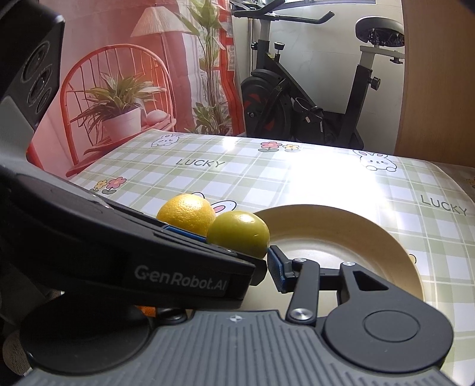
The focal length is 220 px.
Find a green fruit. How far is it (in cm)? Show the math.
Pixel: (237, 233)
Edge pixels: (212, 222), (269, 240)
Span in the image = √((269 − 212)² + (240 − 222)²) = 60 px
Actual span ≈ 3.9 cm
Distance from the camera = focal length × actual span ÷ span in the image = 220 × 3.9 ÷ 60 = 14.3 cm
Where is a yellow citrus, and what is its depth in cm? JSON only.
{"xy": [186, 215], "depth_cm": 19.1}
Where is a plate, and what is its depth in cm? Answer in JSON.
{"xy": [326, 209], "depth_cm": 20.4}
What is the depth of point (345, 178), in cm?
29.0
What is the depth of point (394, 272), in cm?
14.4
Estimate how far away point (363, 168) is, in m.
0.304
